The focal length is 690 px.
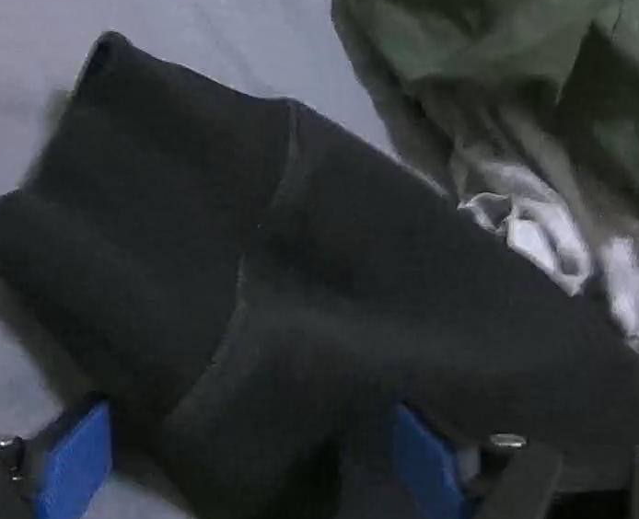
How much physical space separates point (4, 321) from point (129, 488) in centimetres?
4.9

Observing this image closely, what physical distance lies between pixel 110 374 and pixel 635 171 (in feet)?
0.840

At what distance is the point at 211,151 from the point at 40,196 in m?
0.044

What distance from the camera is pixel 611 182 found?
31.3 centimetres

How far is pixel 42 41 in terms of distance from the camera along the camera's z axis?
0.203m

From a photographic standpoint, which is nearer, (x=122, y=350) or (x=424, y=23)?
(x=122, y=350)

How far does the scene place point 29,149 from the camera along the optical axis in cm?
18.0

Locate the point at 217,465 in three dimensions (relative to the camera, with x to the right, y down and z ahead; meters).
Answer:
(-0.022, 0.045, 0.145)

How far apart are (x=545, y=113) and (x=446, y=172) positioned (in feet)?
0.197

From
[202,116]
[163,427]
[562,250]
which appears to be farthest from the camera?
[562,250]

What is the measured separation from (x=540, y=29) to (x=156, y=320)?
0.232m

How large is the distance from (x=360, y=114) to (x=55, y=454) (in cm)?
24.0

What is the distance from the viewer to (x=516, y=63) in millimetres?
291

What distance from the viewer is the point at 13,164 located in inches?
6.85

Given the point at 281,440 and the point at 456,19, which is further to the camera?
the point at 456,19

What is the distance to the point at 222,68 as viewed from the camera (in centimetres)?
25.4

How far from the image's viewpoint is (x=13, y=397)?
14.3 cm

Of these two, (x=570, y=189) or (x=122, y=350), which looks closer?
(x=122, y=350)

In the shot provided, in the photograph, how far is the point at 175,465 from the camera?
0.475 ft

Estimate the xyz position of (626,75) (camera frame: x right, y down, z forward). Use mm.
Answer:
(143, -83, 287)

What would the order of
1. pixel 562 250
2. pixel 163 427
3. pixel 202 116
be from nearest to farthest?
pixel 163 427 < pixel 202 116 < pixel 562 250

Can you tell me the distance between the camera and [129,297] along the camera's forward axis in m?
0.144

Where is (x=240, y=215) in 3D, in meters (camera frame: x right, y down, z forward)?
(-0.019, -0.011, 0.168)
